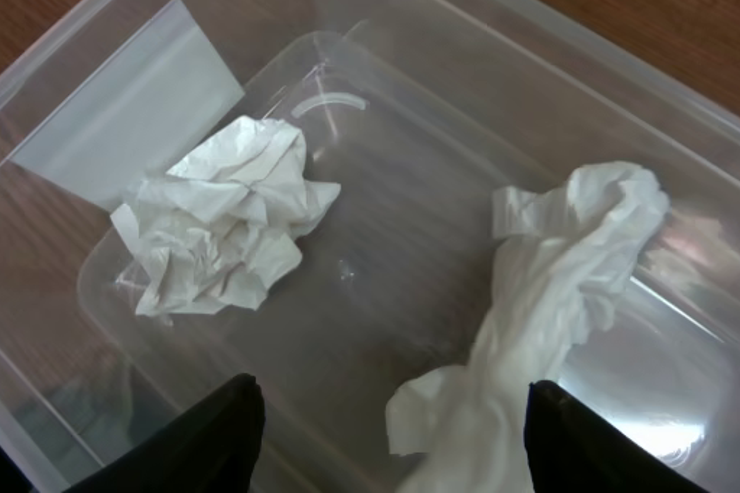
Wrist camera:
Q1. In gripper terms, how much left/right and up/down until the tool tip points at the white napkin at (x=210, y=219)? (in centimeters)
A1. Correction is 6.1 centimeters left and 0.8 centimeters up.

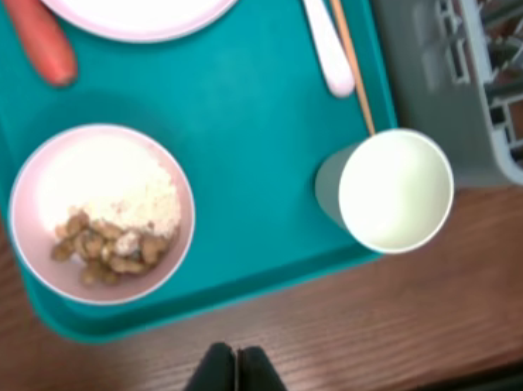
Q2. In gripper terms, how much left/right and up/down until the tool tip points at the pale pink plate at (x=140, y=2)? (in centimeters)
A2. Correction is 7.1 centimeters left and 5.7 centimeters up.

